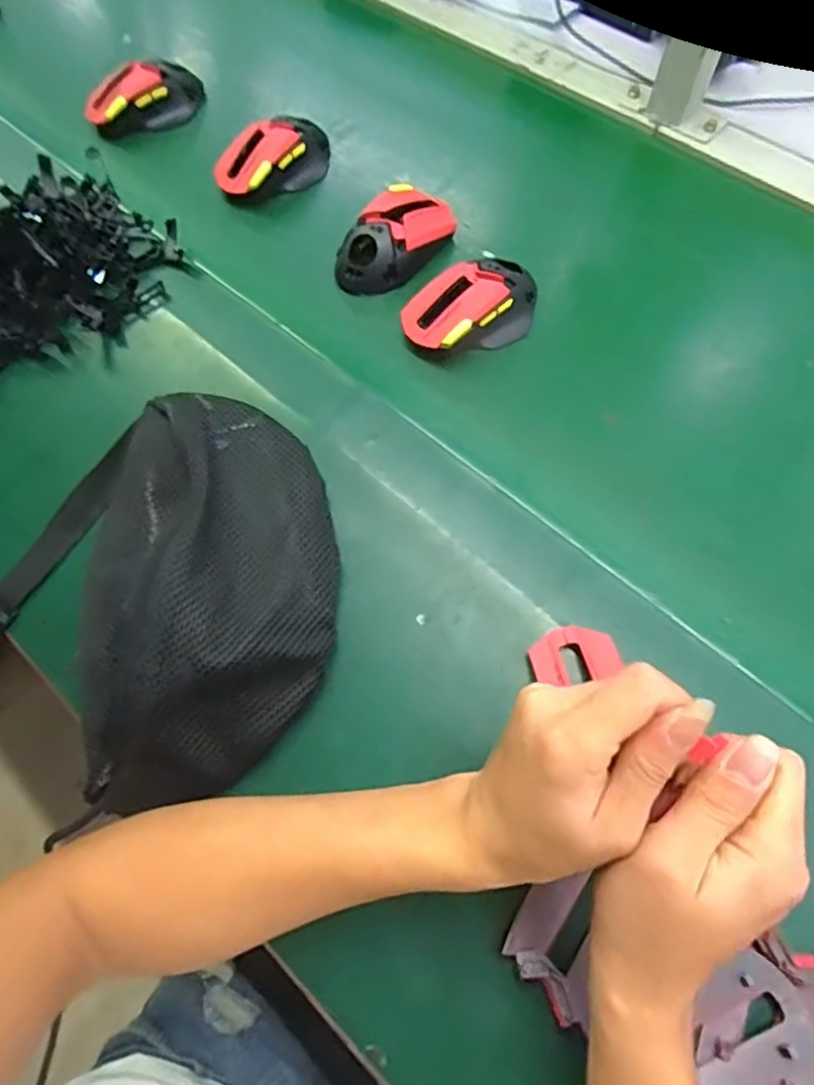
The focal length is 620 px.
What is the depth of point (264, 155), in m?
0.565
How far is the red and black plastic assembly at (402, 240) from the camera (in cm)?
53.7
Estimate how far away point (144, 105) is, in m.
0.603
